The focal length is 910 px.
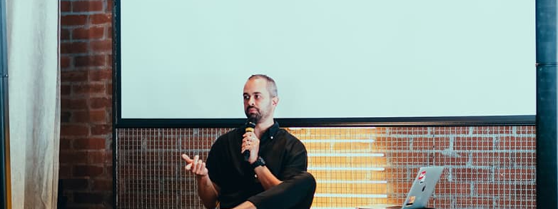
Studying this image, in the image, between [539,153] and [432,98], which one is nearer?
[539,153]

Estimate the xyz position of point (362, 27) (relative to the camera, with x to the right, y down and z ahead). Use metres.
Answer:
(0.49, -0.45, 5.41)

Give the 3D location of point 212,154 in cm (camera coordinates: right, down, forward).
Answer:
(-37, 28, 511)

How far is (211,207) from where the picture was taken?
5.00 m

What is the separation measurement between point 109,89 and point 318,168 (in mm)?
1467

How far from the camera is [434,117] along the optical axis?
530 cm

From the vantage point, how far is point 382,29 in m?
5.37

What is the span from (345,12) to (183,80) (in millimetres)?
1092

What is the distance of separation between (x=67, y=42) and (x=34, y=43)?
0.64m

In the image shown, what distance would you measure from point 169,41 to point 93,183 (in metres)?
1.08

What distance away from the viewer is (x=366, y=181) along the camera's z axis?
213 inches

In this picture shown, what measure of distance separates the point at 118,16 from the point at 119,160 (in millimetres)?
918

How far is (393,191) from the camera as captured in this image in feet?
17.7

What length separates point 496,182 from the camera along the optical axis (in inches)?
207

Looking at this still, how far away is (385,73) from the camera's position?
17.6 feet

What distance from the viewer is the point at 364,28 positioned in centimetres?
540

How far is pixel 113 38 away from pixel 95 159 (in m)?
0.79

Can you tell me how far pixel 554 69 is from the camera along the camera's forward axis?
12.8 ft

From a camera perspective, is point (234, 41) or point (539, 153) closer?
point (539, 153)

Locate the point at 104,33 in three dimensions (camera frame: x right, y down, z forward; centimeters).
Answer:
(-112, -46, 587)

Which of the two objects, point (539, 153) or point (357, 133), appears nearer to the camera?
point (539, 153)
